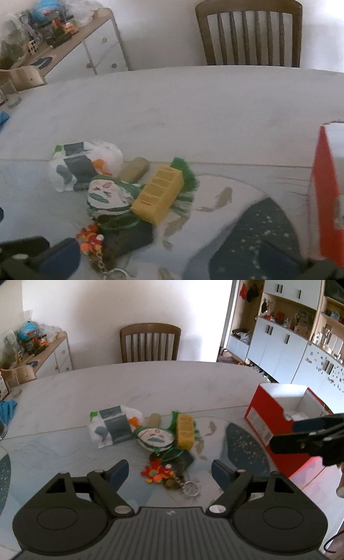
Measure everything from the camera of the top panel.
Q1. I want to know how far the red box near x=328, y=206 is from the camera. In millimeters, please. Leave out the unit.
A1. 210

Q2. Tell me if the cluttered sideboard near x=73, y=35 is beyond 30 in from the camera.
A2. Yes.

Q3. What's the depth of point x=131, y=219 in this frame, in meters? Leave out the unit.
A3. 0.329

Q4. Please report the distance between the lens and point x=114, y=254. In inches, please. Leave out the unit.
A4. 11.7

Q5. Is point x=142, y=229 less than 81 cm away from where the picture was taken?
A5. Yes.

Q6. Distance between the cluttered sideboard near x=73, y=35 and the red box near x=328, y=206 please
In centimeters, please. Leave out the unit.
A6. 115.7

